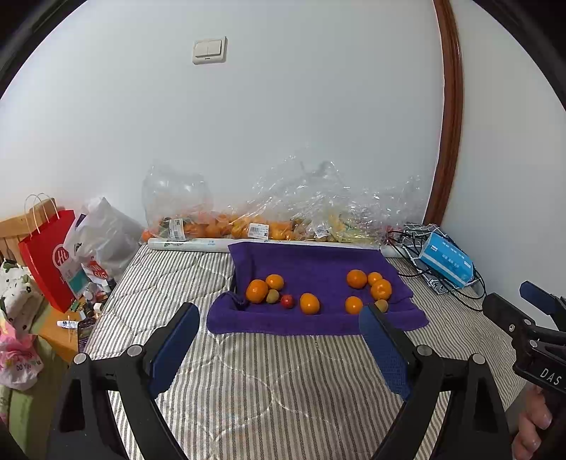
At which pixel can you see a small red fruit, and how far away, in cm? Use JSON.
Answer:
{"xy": [288, 302], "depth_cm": 36.1}

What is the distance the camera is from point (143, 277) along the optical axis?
1.330ft

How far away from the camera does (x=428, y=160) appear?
59.3 cm

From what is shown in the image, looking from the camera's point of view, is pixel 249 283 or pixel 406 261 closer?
pixel 249 283

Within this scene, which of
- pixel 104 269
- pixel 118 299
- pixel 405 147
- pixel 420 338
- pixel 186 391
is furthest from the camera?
pixel 405 147

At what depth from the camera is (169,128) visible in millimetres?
473

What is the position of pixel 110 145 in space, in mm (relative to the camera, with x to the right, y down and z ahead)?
(-505, -300, 456)

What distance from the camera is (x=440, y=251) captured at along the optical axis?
1.405 feet

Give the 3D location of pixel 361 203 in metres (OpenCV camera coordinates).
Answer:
(0.223, -0.112, 0.548)

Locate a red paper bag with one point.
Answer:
(47, 258)

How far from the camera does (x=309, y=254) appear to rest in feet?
1.602

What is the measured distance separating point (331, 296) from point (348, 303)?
0.049 metres

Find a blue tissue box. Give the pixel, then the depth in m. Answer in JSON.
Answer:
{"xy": [446, 259], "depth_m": 0.420}

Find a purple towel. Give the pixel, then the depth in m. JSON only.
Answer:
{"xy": [311, 262], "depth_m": 0.485}

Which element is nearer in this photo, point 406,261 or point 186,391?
point 186,391

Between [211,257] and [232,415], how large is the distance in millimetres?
354

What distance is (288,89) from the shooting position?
462mm

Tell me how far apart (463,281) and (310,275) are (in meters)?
0.405

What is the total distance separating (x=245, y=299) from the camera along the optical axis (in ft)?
1.189

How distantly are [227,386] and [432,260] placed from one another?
0.526 meters

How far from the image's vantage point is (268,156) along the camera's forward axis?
1.818 feet
